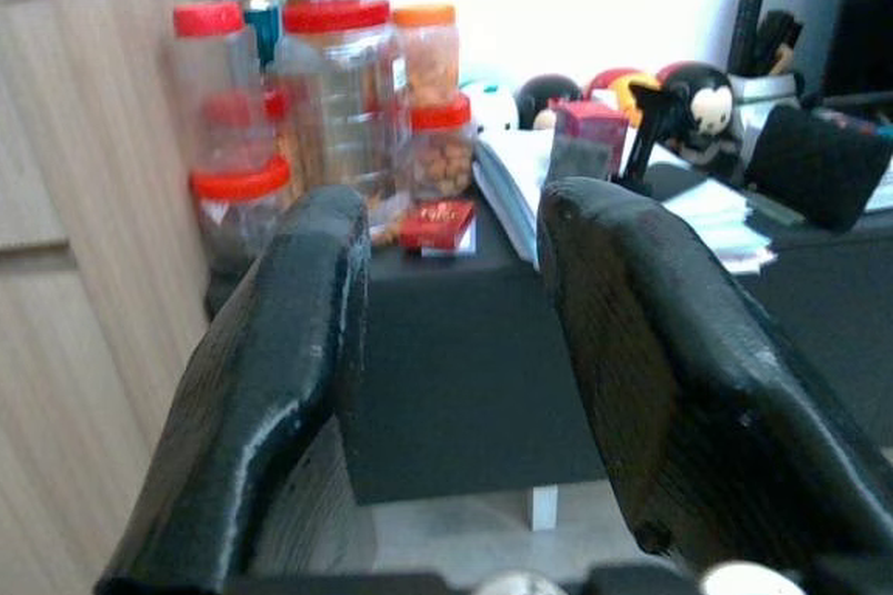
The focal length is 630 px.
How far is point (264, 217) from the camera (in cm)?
66.4
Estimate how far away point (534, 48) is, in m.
0.94
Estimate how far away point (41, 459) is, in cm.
52.9
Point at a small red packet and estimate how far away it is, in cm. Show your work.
Location: (436, 223)
Opposite edges: (400, 225), (468, 225)
Size in pixels = 468 - 400 = 68 px
True size ≈ 7.6 cm
Distance = focal length * true size / size in pixels = 630 * 7.6 / 68 = 70.4 cm
